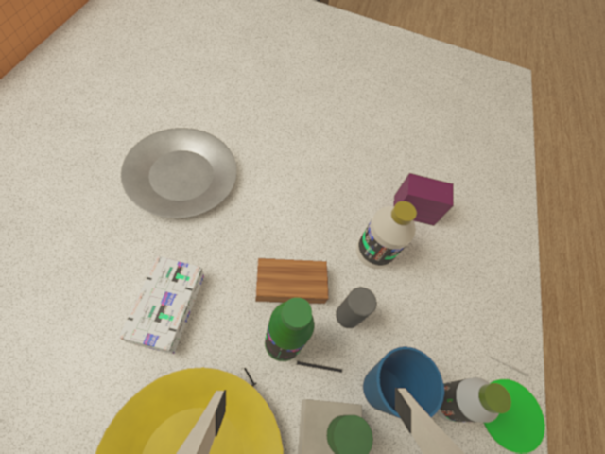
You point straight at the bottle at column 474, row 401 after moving 0.198 m to the right and 0.115 m down.
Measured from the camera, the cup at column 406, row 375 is 0.464 m away.
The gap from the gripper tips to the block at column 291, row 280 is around 0.338 m.
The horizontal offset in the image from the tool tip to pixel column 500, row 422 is 0.272 m to the right.
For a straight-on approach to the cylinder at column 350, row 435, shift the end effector 0.054 m to the right and 0.138 m down.
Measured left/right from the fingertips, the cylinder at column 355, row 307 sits 0.073 m to the right.
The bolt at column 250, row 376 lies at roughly 0.461 m from the camera.
